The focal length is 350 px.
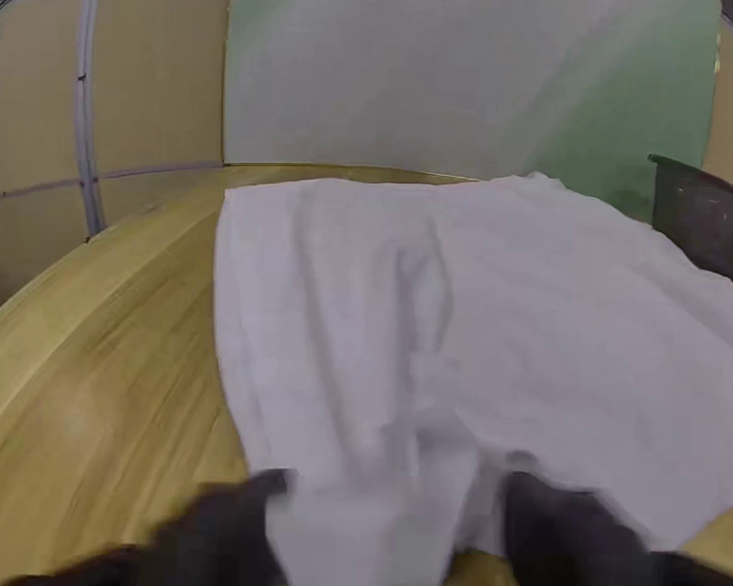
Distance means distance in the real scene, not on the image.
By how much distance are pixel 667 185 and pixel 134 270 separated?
2.500 feet

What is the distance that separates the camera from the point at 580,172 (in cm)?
64.9

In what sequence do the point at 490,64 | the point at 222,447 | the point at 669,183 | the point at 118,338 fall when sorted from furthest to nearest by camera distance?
the point at 490,64, the point at 669,183, the point at 118,338, the point at 222,447

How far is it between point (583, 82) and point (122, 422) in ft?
2.835

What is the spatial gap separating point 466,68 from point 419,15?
139 millimetres

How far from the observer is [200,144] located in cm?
66.5

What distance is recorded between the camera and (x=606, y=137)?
60.4 cm

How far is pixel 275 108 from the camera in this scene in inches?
24.83

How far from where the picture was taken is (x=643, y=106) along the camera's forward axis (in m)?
0.555

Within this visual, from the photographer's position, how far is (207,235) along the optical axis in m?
0.339

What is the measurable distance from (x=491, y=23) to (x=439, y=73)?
15.4cm

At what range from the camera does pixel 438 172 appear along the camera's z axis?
68.0 cm

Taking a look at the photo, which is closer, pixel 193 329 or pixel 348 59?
pixel 193 329

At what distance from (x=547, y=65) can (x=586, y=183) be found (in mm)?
272

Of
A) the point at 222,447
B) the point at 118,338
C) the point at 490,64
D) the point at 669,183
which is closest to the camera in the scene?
the point at 222,447

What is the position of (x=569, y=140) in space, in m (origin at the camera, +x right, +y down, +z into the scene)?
(0.420, -0.332, 0.620)

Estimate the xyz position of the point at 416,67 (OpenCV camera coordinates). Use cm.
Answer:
(8.6, -43.3, 58.3)

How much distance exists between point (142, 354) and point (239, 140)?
0.610m

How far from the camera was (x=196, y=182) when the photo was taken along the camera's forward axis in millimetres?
559

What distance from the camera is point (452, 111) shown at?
0.619 meters

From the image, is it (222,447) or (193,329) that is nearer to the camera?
(222,447)

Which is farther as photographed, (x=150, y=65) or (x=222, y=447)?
(x=150, y=65)

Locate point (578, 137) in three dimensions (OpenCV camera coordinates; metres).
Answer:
(0.440, -0.341, 0.614)
